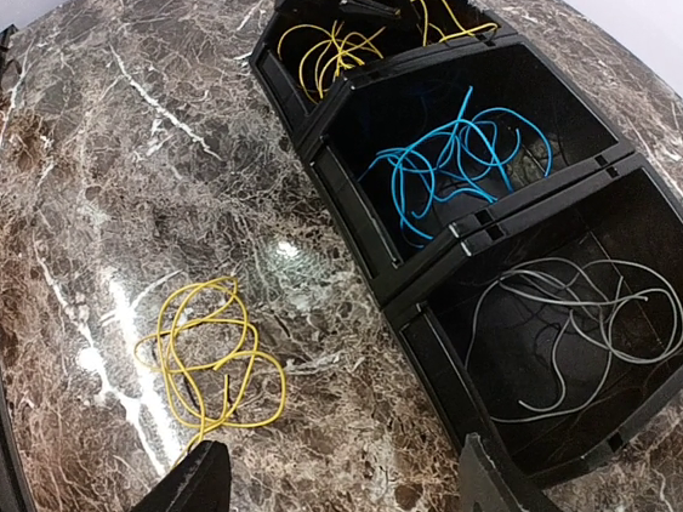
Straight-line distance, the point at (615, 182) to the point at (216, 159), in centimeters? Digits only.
28.1
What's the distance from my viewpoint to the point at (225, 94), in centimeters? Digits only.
34.8
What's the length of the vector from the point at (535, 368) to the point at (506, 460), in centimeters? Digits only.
17.0
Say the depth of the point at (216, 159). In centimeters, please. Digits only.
31.4
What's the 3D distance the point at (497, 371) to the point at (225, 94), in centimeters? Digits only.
31.6
